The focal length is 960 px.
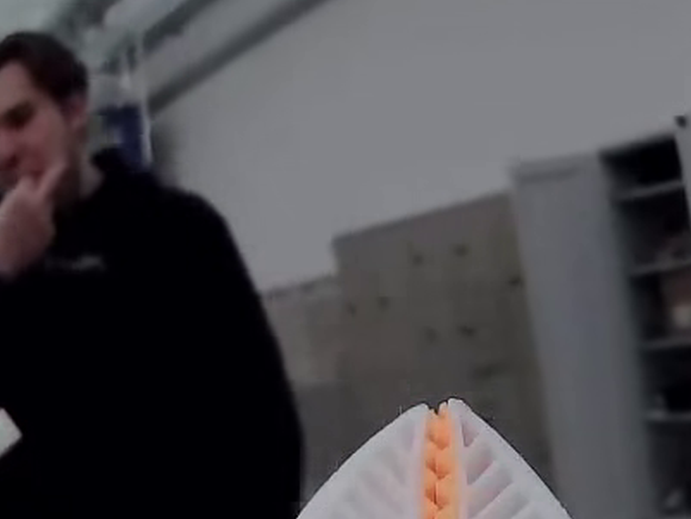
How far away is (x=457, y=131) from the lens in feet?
15.835

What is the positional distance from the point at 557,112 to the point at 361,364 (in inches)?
67.44

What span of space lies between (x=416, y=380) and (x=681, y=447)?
1384 mm

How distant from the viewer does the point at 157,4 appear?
627.4cm

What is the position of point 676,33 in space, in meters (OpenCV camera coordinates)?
(1.424, -0.992, 3.849)

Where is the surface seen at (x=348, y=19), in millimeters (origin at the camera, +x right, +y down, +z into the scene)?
(6, -1384, 5379)

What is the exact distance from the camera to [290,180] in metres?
5.846

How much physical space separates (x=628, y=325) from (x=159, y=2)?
12.797 feet

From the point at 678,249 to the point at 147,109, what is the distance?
163.89 inches

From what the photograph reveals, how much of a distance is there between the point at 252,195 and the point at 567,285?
8.646 ft

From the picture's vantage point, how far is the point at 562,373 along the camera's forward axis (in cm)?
401.8

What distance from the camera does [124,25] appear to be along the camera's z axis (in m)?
6.513

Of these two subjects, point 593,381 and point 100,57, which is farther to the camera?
point 100,57

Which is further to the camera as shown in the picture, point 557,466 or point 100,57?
point 100,57

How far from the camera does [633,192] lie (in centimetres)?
410.9

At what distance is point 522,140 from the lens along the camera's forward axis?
4.520 meters

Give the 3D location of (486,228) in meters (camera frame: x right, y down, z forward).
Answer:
(0.652, -0.144, 4.397)

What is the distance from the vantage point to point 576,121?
4.278 metres

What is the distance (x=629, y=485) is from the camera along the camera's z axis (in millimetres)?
4179

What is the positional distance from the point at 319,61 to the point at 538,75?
1.609 m
